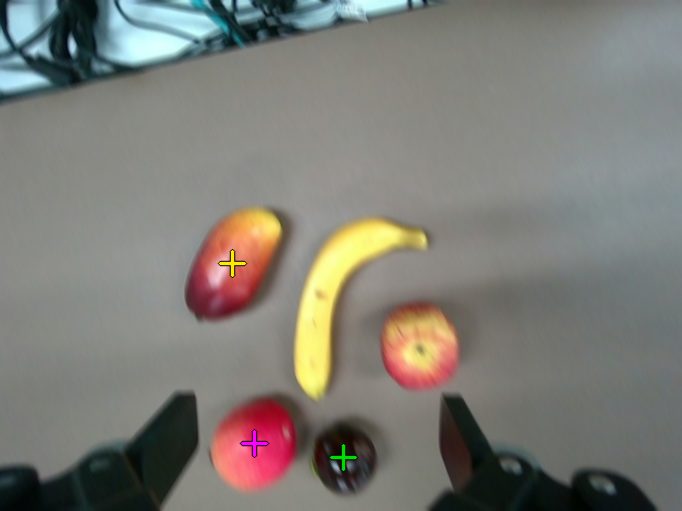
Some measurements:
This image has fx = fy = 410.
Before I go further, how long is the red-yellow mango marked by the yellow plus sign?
116 millimeters end to end.
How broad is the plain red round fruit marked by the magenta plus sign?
80 millimeters or so.
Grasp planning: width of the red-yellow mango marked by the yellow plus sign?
Looks like 62 millimeters.
